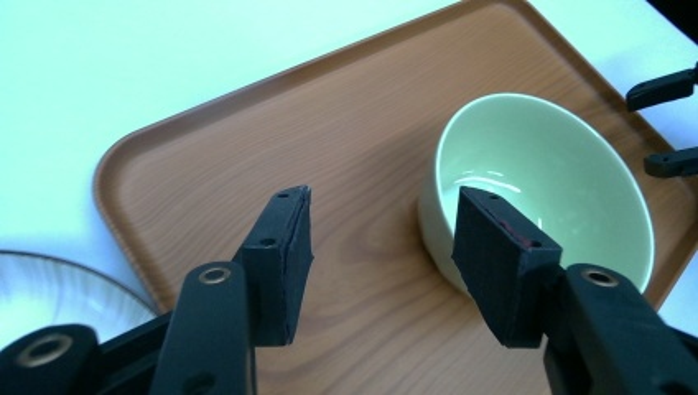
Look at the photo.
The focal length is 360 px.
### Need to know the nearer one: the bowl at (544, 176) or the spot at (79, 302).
The spot at (79, 302)

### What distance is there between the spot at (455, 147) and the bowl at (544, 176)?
6.4 centimeters

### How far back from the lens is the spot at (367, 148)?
23.5 centimeters

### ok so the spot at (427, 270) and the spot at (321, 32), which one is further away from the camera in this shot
The spot at (321, 32)

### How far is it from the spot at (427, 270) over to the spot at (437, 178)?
7.1 centimeters

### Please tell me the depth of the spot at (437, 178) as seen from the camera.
16.5 centimeters

